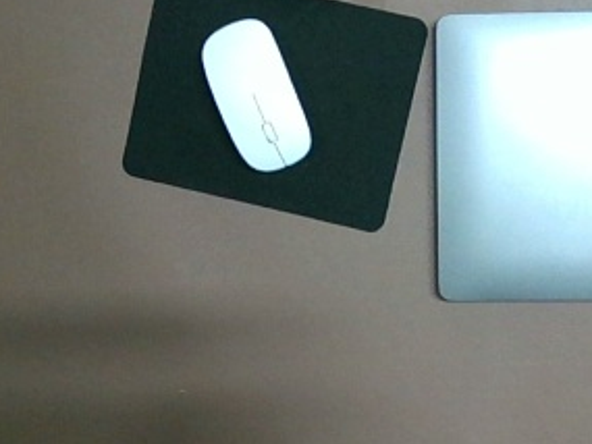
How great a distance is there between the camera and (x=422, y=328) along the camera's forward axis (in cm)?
61.0

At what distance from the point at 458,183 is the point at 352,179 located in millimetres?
80

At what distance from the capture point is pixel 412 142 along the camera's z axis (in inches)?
23.66

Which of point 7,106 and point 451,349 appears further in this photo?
point 7,106

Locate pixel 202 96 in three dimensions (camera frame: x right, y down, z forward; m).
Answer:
(-0.069, -0.095, 0.627)

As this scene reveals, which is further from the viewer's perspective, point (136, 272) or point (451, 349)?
point (136, 272)

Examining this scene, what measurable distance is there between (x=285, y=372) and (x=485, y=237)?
187 millimetres

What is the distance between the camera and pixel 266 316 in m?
0.63

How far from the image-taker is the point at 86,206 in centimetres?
65.1

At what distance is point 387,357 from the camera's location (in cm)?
61.7

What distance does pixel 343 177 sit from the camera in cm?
61.2

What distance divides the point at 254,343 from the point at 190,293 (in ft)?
0.21

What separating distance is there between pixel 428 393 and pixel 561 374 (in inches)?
4.04

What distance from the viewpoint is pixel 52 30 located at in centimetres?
64.5

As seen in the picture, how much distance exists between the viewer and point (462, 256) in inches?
23.40

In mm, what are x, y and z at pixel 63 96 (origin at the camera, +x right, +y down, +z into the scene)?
(-178, -97, 648)

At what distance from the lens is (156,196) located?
64.0 cm

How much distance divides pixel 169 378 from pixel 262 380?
0.247 ft

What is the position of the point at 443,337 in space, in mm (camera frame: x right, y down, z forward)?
(113, 88, 607)

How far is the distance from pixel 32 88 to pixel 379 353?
339 mm
